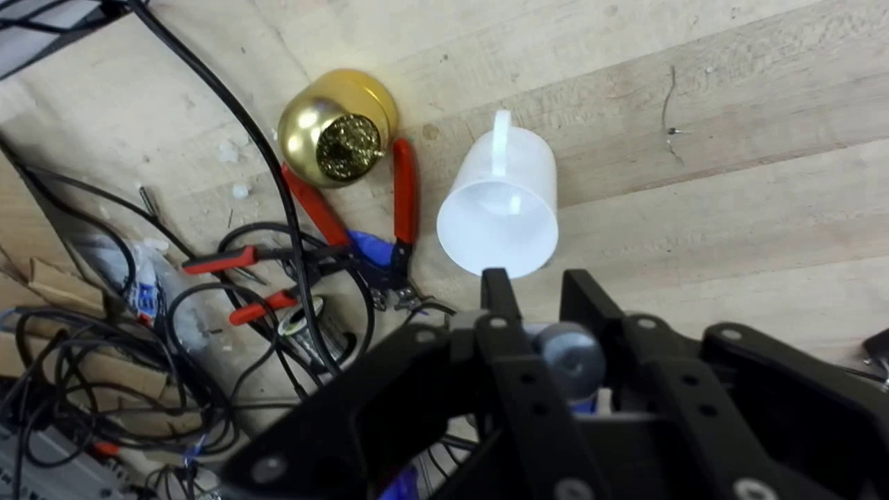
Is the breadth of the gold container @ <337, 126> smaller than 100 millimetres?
yep
